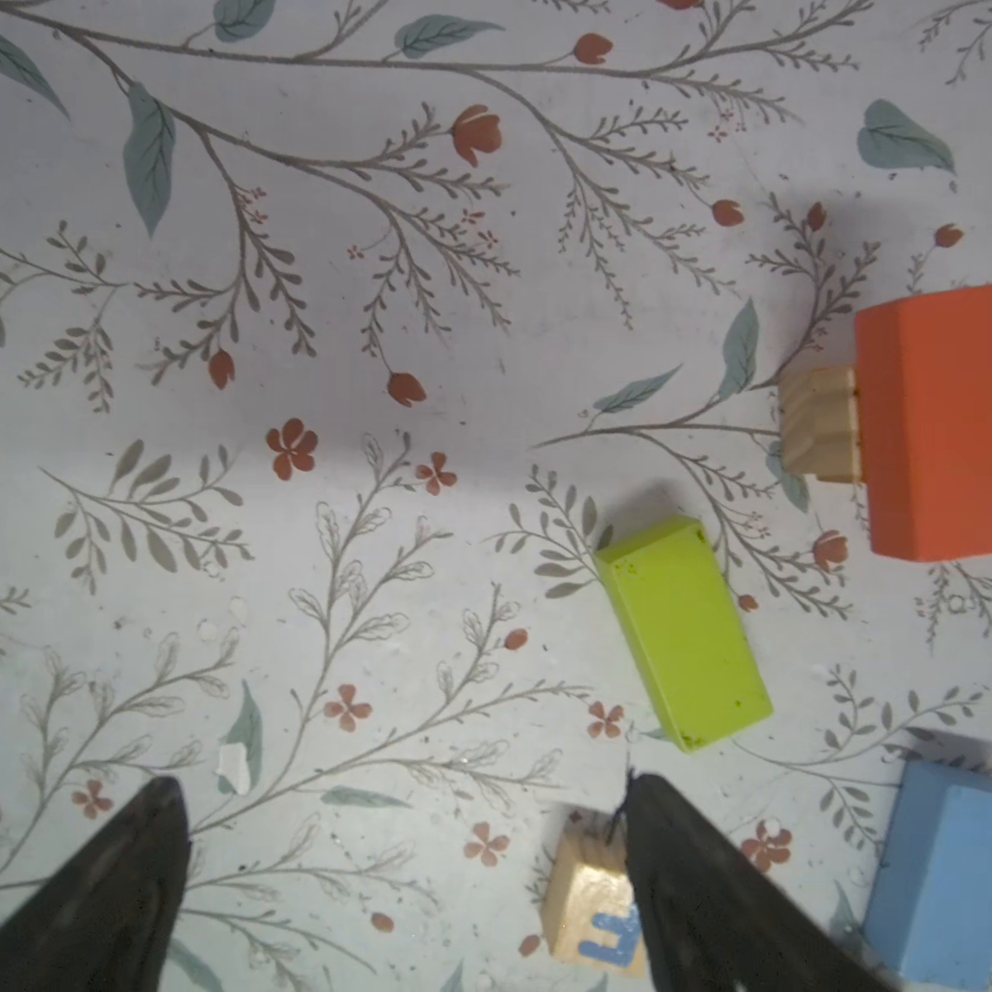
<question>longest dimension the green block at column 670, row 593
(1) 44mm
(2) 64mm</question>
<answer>(2) 64mm</answer>
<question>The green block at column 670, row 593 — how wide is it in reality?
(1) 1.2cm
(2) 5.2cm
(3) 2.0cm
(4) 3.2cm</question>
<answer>(4) 3.2cm</answer>
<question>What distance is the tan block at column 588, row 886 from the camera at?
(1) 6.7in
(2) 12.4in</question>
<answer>(1) 6.7in</answer>
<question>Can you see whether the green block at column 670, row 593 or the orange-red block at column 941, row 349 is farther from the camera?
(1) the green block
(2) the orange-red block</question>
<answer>(1) the green block</answer>
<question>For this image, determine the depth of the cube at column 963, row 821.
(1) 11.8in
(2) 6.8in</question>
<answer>(2) 6.8in</answer>
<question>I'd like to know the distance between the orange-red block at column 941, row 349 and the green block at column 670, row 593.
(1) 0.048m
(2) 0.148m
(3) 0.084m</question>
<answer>(3) 0.084m</answer>
